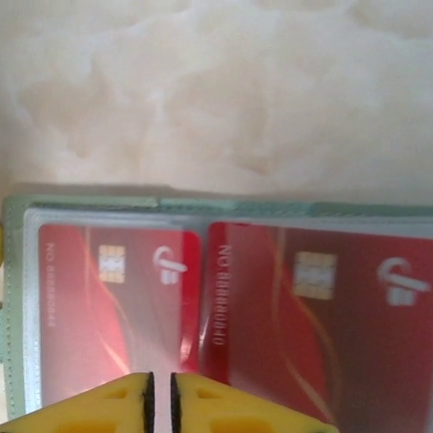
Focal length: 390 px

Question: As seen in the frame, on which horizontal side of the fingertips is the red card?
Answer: left

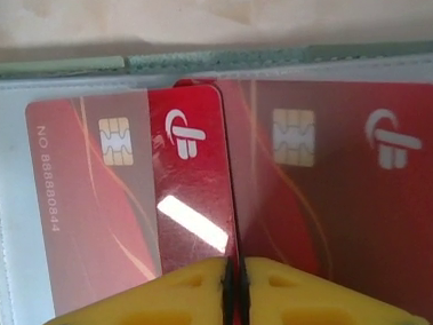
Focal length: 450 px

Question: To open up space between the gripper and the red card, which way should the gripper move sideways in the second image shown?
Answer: left

